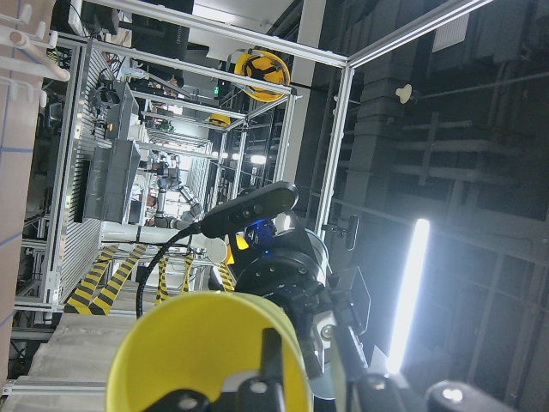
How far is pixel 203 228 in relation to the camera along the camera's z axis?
0.342m

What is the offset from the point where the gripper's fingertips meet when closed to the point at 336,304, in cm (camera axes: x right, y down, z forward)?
(2.6, 0.5, 9.8)

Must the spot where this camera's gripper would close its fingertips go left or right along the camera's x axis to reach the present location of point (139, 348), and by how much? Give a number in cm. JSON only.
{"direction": "left", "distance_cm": 7.2}

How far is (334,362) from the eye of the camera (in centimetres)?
14.7

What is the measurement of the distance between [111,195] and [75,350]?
134.7cm

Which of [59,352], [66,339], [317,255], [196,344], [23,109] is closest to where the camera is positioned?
[196,344]

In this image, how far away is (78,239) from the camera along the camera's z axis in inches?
81.28

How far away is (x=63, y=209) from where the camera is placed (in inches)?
65.81

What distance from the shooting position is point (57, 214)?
1.660 metres

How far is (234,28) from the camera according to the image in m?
1.250

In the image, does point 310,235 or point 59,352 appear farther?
point 59,352

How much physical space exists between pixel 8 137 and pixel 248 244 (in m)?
0.864

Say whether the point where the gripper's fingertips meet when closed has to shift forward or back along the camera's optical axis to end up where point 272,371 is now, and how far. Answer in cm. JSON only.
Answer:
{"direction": "back", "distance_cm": 3.8}

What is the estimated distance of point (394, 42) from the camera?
3.466 ft

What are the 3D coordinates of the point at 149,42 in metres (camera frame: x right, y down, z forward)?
(-0.699, -0.909, 2.187)

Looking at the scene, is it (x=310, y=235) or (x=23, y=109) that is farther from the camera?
(x=23, y=109)

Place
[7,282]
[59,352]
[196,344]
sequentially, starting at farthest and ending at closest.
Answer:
1. [59,352]
2. [7,282]
3. [196,344]

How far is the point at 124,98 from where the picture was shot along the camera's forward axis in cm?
232.9

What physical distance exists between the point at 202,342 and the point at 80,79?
1.747 m

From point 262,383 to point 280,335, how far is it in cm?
3.5

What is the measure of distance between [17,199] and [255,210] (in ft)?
3.281

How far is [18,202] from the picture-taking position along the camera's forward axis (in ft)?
3.546

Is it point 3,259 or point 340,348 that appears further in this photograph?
point 3,259

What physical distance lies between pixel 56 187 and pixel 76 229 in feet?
1.266

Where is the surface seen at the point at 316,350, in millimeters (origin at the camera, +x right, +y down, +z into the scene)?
(20, 73, 203)

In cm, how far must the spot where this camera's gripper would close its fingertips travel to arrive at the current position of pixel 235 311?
4.1

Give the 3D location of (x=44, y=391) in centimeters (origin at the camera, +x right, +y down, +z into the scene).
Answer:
(-84.4, 66.8, 143.6)
